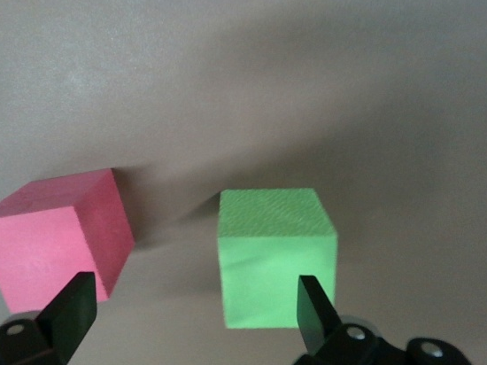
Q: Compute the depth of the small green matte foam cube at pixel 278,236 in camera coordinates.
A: 17.4 cm
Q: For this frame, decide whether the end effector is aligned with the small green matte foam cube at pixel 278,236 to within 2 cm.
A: No
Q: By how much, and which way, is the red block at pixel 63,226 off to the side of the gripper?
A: Left 6.9 cm
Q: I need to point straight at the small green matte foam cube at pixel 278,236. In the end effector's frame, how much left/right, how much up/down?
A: Right 4.0 cm, then up 2.4 cm
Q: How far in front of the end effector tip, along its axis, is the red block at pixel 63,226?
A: 1.3 cm
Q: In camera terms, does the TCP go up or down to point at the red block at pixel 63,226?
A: Up
